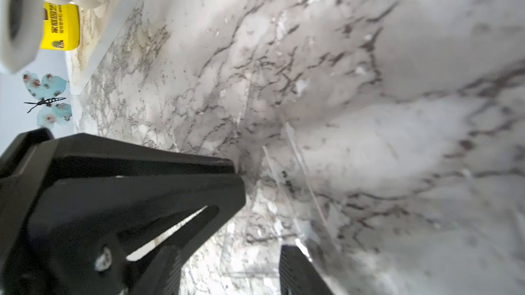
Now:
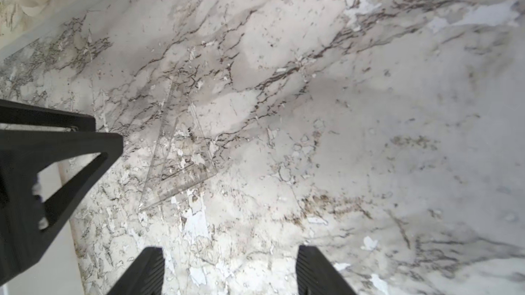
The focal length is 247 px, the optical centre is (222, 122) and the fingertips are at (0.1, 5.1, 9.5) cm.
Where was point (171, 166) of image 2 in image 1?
[260, 226]
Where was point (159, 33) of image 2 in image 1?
[223, 1]
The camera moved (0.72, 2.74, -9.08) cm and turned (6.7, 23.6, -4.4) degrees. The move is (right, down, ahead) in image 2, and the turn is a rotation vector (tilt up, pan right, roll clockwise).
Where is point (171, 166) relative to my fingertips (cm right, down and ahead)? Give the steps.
In image 1: (260, 226)
Lens distortion: small
Corrected for the turn = (260, 226) rotated by (-6.7, -23.6, 4.4) degrees = (145, 265)
Disparity in y = 265 - 166 = 99 px
Pixels from centre = 265 - 122 = 143 px
Depth = (focal length * move down - pixels from centre * move ahead) / disparity = (247 * 2.74 - 143 * (-9.08)) / 99 = (676.78 - (-1298.44)) / 99 = 1975.22 / 99 = 20.0 cm
Right of the camera ≈ -4.2 cm
Down from the camera ≈ 3.3 cm
From the fingertips = (right, down, depth) - fingertips = (-4.2, 3.3, 20.0) - (0.1, 5.1, 9.5) = (-4.3, -1.8, 10.5) cm
If I closed now, would that point be between the fingertips? no
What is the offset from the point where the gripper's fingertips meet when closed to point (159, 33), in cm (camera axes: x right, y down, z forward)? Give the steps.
In image 1: (223, 1)
Lens distortion: small
Corrected for the turn = (223, 1) rotated by (-6.7, -23.6, 4.4) degrees = (127, 24)
Disparity in x = 127 - 159 = -32 px
Pixels from centre = 127 - 222 = -95 px
Depth = (focal length * move right - pixels from centre * move ahead) / disparity = (247 * 0.72 - (-95) * (-9.08)) / (-32) = (177.84 - 862.6) / (-32) = -684.76 / (-32) = 21.4 cm
Right of the camera ≈ -5.5 cm
Down from the camera ≈ -7.3 cm
From the fingertips = (right, down, depth) - fingertips = (-5.5, -7.3, 21.4) - (0.1, 5.1, 9.5) = (-5.6, -12.4, 11.9) cm
If I closed now, would that point be between the fingertips? no
